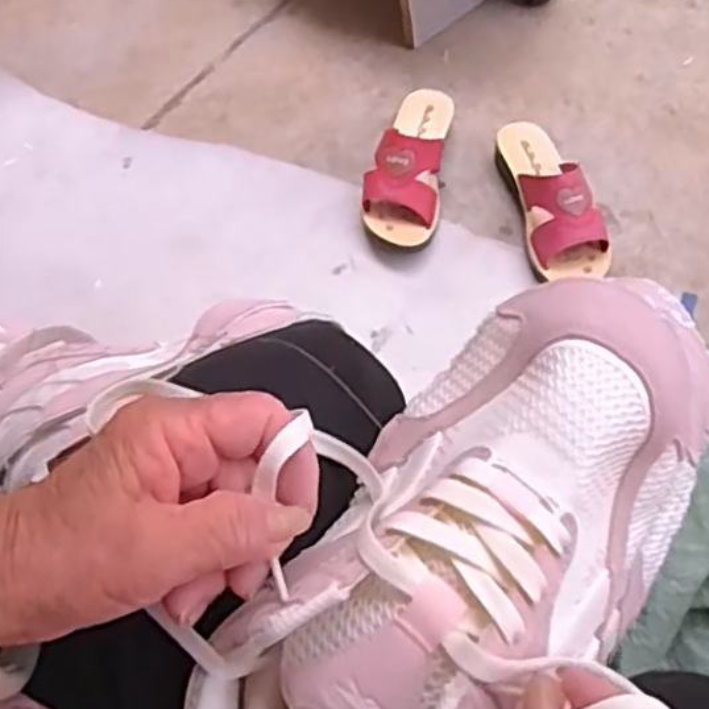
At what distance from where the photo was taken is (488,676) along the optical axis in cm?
26.3

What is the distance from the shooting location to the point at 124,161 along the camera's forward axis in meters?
1.00

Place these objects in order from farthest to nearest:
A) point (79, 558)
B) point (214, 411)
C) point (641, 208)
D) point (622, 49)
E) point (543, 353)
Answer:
point (622, 49)
point (641, 208)
point (543, 353)
point (214, 411)
point (79, 558)

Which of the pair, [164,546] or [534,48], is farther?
[534,48]

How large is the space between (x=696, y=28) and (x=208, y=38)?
0.65 metres

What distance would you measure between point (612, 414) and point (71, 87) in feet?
3.19

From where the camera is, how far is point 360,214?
0.92m

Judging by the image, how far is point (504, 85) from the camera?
1034 millimetres

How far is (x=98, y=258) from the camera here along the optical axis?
0.92 m

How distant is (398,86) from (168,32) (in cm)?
32.4

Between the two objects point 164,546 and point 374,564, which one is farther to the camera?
point 374,564

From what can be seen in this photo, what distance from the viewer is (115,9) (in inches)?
44.92

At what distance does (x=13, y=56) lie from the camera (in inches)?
43.31

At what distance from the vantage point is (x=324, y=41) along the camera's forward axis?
1.10 metres

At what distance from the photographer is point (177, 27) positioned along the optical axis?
3.583 ft

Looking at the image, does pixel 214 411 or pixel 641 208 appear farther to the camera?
pixel 641 208

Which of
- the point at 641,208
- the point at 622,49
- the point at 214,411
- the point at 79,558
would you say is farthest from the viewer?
the point at 622,49

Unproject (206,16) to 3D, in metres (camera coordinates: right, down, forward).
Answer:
(-0.201, -0.458, 1.093)

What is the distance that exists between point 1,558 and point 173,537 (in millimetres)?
51

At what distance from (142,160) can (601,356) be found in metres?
0.82

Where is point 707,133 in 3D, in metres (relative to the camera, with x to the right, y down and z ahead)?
(0.425, -0.266, 0.986)

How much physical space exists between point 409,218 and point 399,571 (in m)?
0.67

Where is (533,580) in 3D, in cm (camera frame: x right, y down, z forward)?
(5.9, 7.4, 28.1)
